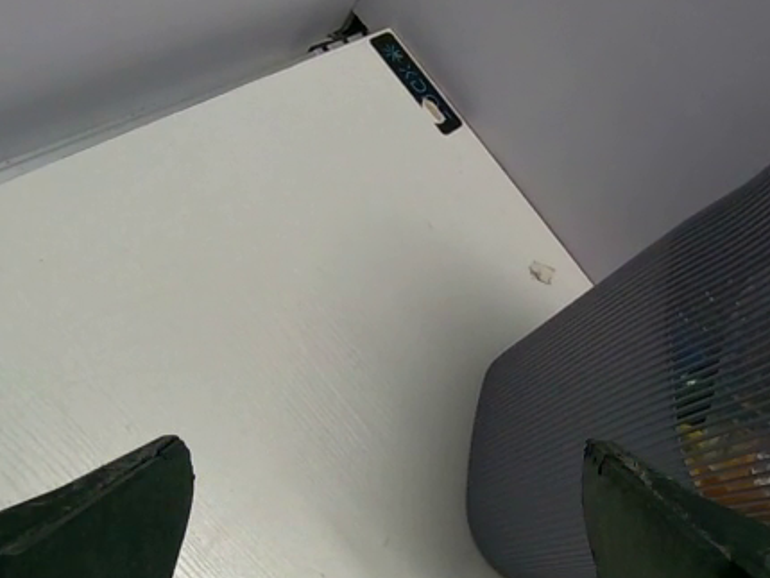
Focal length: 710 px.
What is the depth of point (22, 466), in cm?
36.5
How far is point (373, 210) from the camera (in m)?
0.563
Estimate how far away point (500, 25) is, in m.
0.598
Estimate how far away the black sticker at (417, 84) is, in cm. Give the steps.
Actual size ≈ 11.1 cm
Endpoints: (378, 34), (453, 129)
Size in pixels = √((453 − 378)² + (129 − 34)²) = 121 px
Depth = focal length × actual size ÷ size in pixels = 710 × 11.1 ÷ 121 = 65.1 cm
